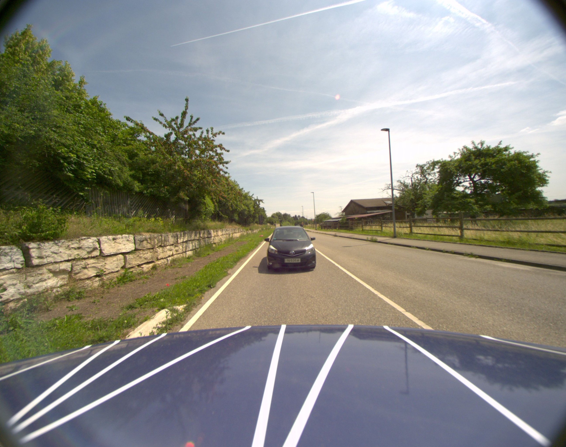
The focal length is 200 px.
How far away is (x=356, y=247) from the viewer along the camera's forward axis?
1258cm

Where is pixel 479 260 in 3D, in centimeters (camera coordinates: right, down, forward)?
(729, 131, 742)

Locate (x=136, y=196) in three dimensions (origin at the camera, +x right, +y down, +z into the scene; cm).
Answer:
(-713, -139, 963)

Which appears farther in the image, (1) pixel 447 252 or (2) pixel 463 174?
(2) pixel 463 174

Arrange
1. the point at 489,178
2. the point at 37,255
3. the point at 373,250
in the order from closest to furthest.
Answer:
the point at 37,255, the point at 373,250, the point at 489,178

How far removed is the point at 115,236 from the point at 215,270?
3.29 meters

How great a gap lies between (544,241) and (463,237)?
9.02 ft

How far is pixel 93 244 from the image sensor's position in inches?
204

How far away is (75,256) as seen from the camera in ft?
15.1

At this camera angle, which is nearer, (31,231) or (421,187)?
(31,231)

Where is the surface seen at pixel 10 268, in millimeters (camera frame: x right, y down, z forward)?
(-4813, 756, 3498)

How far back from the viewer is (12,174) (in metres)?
4.81

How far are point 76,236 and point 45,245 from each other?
1.18 meters

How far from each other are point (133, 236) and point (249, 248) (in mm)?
7757

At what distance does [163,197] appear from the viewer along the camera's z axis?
10413mm

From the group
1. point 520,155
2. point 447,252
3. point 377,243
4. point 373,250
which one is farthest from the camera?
point 520,155

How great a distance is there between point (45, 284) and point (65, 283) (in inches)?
15.5

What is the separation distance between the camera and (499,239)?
928cm

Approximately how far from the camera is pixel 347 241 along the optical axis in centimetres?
1679

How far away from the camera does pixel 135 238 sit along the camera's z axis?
6821 millimetres

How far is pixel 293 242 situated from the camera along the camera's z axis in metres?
7.46

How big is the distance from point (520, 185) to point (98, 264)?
26.1m

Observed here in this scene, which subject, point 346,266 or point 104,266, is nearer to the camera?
point 104,266
